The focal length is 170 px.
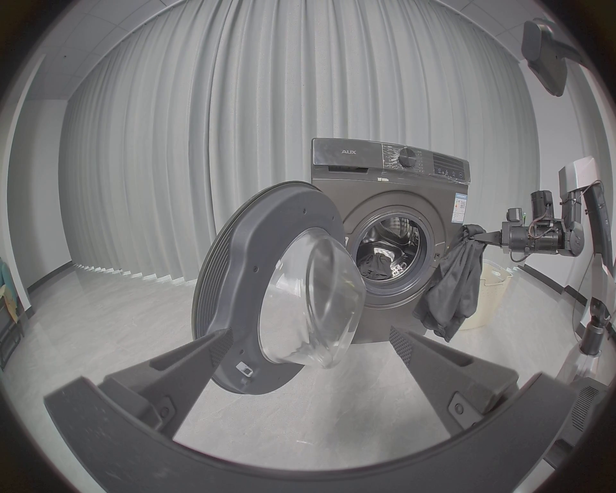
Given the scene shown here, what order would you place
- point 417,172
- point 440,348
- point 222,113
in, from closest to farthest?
point 440,348, point 417,172, point 222,113

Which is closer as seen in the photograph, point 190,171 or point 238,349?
point 238,349

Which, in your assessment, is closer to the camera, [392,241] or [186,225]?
[392,241]

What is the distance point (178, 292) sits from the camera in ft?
3.525

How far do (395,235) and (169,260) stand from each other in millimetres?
1667

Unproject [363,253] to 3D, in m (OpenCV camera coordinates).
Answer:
(0.296, 0.043, 0.864)

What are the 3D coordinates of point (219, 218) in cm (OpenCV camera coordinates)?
(-59.5, -18.1, 103.7)

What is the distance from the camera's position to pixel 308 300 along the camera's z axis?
24.5 cm

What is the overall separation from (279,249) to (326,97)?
43.07 inches

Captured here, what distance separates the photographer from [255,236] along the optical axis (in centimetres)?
19.8

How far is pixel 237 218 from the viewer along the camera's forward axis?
197 mm

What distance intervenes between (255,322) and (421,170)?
61.9 cm

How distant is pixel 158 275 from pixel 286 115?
1681 mm

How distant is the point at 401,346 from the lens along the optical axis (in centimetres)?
8.0

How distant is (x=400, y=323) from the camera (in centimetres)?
67.4

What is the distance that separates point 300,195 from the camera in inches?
10.39

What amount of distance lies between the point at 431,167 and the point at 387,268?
0.498 meters

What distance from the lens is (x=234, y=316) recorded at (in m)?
0.186

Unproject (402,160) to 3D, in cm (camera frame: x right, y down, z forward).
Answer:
(29.3, -26.6, 44.1)

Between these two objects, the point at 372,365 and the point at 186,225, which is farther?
the point at 186,225

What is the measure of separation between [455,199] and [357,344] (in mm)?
772

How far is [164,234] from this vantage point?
1072mm

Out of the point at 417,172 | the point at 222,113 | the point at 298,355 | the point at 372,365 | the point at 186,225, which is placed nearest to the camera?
the point at 298,355
